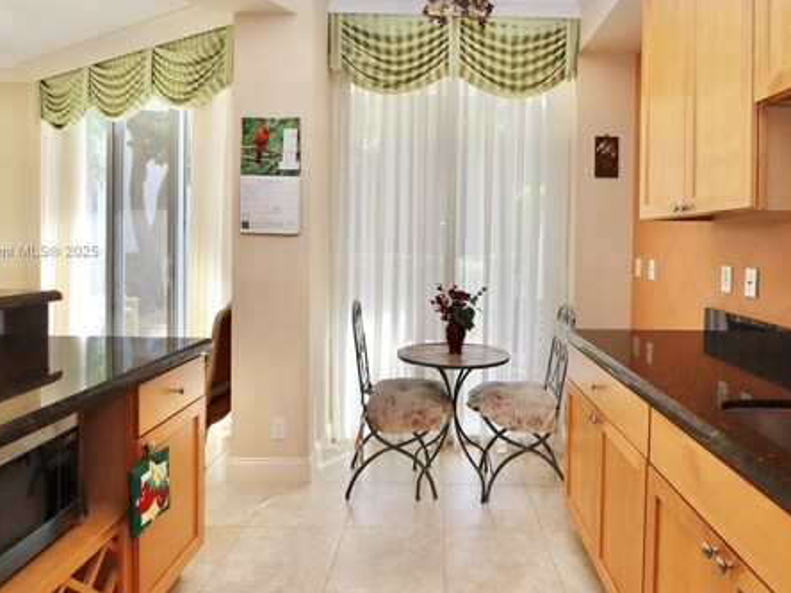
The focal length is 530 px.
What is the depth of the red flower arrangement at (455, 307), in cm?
297.9
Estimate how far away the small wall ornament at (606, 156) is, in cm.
328.3
